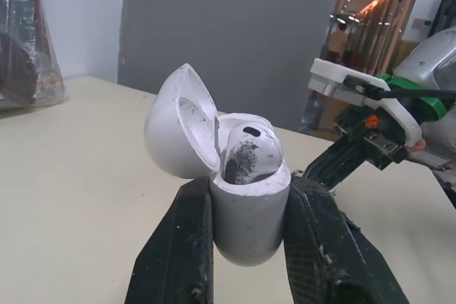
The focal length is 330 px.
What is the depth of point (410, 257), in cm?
32.5
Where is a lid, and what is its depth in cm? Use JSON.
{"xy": [181, 127], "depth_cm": 7.5}
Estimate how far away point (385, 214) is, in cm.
39.7
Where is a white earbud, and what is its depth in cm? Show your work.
Position in the image: (254, 152)
Edge pixels: (225, 153), (282, 153)
Apparent size = 282 - 225 = 57 px
Physical size ≈ 1.4 cm
Distance = focal length * physical size / apparent size = 330 * 1.4 / 57 = 8.1 cm
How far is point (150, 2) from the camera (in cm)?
82.3
